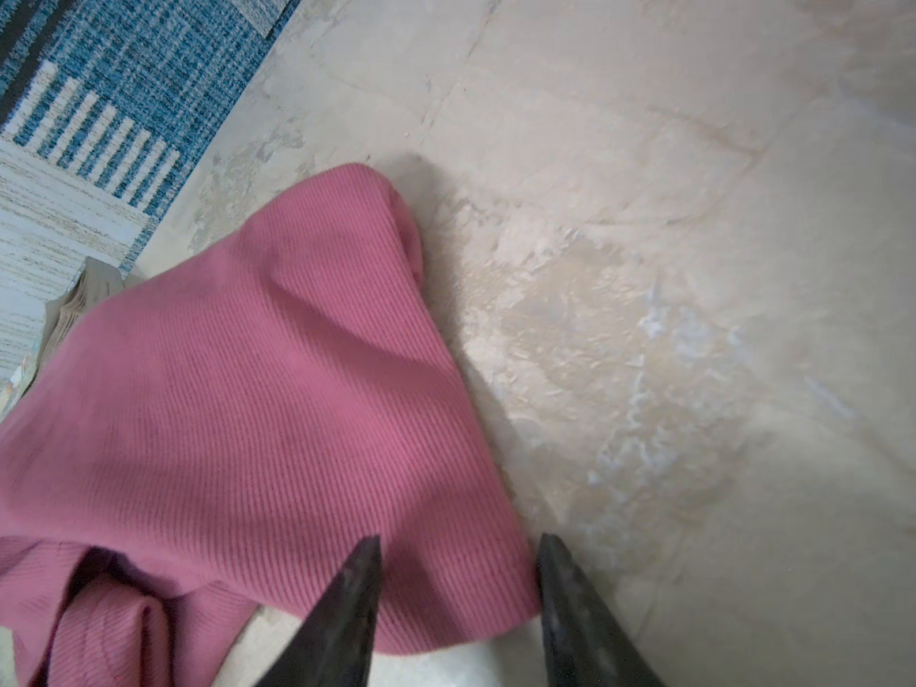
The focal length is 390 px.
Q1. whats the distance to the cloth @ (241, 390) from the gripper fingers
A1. about 8.3 cm

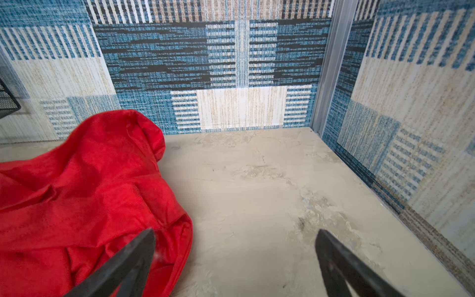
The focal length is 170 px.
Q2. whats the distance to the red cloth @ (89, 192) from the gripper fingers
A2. about 17.9 cm

